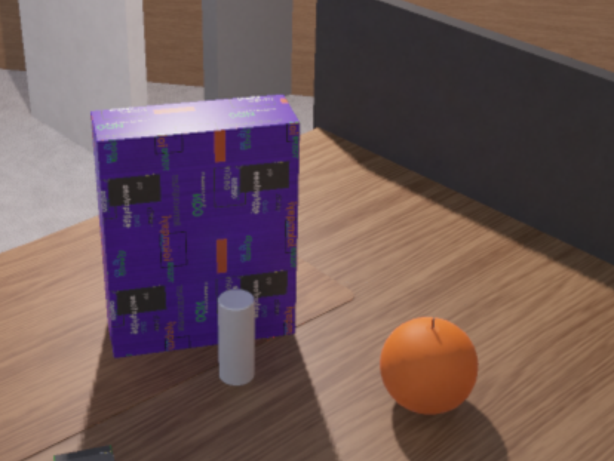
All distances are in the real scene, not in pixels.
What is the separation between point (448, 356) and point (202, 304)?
22.7 cm

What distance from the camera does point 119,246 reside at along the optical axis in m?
0.921

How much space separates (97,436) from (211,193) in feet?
0.722

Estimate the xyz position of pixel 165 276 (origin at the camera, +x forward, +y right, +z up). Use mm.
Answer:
(947, -123, -40)

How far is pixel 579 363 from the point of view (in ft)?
3.251

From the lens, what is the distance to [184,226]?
36.48 inches

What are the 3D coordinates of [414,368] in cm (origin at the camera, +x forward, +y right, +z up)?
(88.5, 8.7, -11.1)

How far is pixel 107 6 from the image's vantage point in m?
2.864

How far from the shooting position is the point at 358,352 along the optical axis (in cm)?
99.8

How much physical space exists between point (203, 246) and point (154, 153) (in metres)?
0.102

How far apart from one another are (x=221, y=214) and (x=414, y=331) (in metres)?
0.190

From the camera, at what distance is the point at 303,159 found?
132.3 centimetres

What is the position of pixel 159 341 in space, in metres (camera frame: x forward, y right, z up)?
(0.981, -0.132, -0.100)

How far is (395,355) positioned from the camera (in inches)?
35.31

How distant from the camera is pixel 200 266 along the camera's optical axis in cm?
95.1

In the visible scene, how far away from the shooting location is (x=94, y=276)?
3.579 feet

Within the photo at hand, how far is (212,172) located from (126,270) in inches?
4.53
